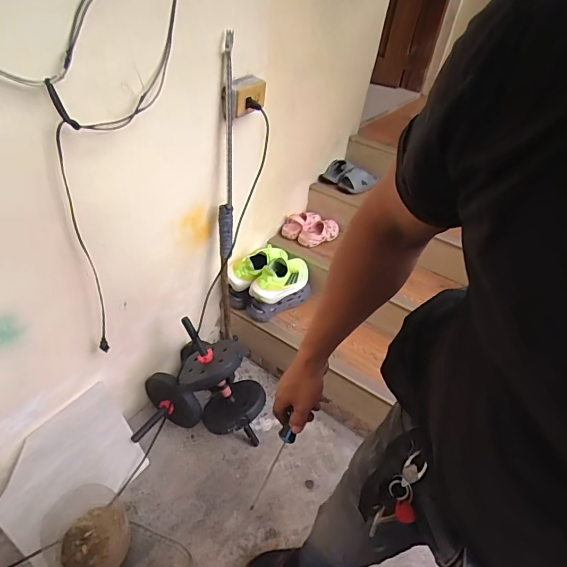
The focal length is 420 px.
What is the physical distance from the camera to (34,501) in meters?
1.028

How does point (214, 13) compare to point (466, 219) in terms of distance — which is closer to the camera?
point (466, 219)

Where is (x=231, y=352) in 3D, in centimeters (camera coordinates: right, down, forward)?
(-15.4, 20.6, 124.9)

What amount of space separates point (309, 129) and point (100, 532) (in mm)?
1432

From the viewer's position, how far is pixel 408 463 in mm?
552

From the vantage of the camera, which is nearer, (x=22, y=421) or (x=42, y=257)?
(x=42, y=257)

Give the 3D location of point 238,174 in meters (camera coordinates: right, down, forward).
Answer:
(-0.142, -0.344, 1.308)

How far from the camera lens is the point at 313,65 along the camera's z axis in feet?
4.599

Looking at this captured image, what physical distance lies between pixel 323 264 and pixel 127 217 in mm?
848

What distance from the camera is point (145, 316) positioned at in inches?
48.49

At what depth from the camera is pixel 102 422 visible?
119.6 centimetres

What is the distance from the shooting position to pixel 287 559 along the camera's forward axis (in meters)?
1.115

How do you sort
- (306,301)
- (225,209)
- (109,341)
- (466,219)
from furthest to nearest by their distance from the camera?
(306,301) > (225,209) > (109,341) > (466,219)

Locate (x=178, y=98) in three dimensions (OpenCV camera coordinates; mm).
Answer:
(-237, -421, 941)

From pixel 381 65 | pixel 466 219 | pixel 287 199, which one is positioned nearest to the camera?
pixel 466 219

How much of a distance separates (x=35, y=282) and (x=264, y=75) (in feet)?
2.705

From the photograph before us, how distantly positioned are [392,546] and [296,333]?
87.4cm

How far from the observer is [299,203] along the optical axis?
182.7 centimetres

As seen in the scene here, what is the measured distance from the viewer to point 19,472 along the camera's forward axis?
39.58 inches

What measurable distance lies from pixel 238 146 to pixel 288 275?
457mm

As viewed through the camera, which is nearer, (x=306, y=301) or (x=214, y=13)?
(x=214, y=13)

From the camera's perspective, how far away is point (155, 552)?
1.138 m

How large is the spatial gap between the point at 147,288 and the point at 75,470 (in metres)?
0.520
